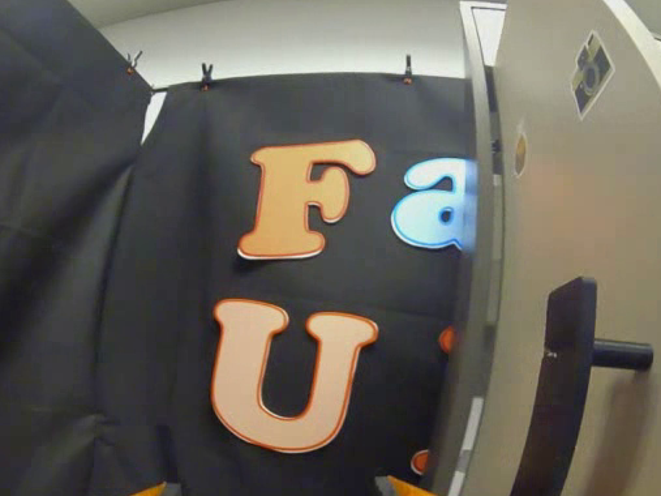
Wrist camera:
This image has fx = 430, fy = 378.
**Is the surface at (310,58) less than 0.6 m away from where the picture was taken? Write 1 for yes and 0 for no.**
0

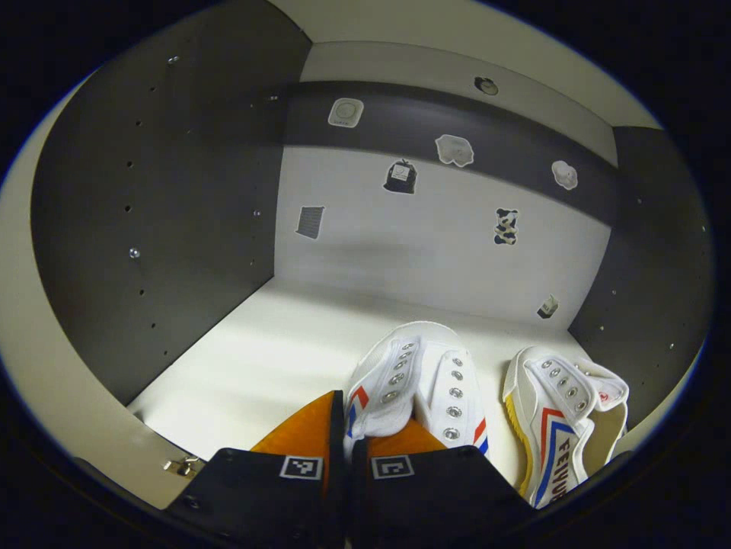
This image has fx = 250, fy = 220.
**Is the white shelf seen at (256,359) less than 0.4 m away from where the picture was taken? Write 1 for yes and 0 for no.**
1

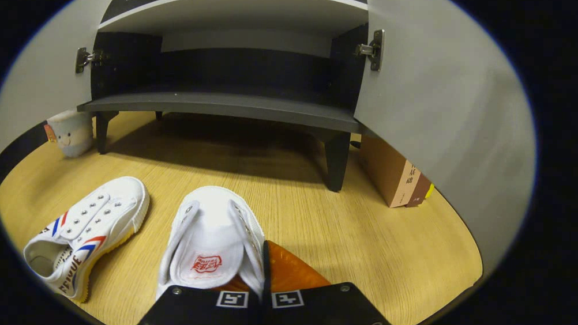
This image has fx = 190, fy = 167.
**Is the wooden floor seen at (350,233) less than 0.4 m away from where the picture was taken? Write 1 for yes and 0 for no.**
1

